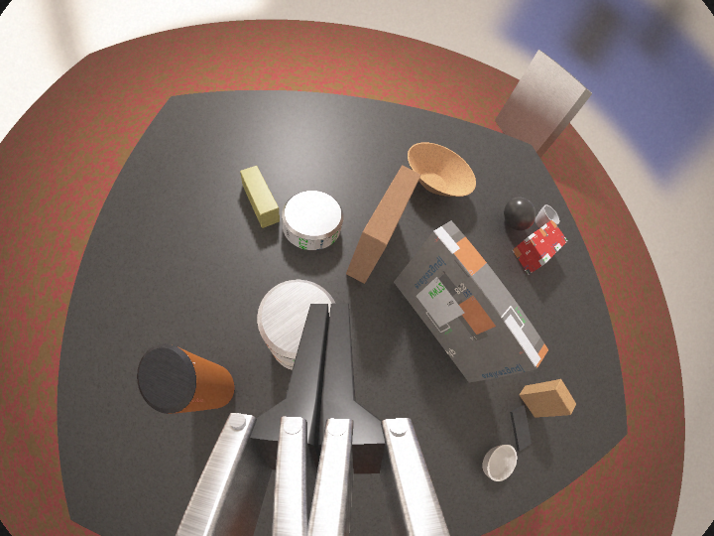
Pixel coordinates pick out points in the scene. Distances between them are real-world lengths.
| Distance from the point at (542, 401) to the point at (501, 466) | 11.0 cm |
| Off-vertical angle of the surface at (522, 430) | 90° |
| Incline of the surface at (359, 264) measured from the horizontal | 90° |
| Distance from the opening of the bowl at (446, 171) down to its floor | 4.2 cm |
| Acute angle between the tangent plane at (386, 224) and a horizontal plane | 0° |
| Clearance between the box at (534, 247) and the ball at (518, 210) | 1.5 cm |
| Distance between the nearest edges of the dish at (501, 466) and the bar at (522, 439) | 1.9 cm |
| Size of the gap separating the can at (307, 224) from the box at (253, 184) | 0.5 cm |
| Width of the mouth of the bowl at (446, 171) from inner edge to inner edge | 13.3 cm |
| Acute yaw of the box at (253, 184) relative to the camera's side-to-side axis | 59° |
